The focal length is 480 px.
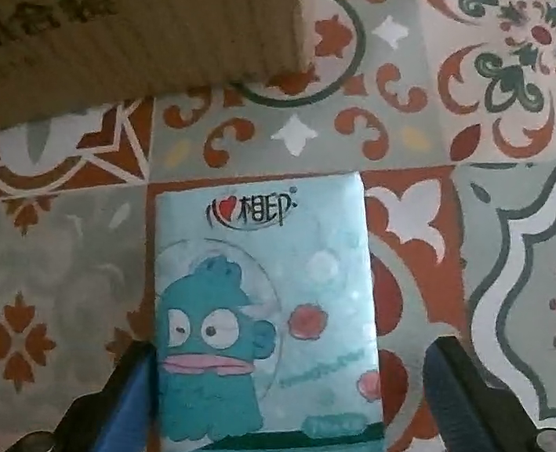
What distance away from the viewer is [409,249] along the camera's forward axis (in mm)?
134

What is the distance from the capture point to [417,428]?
0.395 feet

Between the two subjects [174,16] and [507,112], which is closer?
[174,16]

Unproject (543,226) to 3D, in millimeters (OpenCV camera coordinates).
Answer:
(80, 0, 131)

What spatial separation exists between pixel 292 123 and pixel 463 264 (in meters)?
0.067

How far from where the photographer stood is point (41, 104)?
0.483 ft

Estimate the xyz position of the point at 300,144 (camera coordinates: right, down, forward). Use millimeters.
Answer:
(7, -25, 146)

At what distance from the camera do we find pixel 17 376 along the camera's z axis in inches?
5.36

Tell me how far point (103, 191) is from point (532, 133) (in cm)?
14.0

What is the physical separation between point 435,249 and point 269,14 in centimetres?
7.9

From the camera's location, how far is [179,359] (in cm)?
10.5

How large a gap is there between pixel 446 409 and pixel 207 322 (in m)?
0.057

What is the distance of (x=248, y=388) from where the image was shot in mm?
101

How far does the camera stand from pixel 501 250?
0.428 feet

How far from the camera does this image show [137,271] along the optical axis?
14.1 cm

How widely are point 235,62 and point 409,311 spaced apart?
8.8cm

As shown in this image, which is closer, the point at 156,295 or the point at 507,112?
the point at 156,295

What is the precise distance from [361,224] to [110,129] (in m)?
0.094

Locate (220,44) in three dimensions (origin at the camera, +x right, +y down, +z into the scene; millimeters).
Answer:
(-16, -50, 127)

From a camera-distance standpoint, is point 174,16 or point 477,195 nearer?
point 174,16

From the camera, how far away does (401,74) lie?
0.489 ft
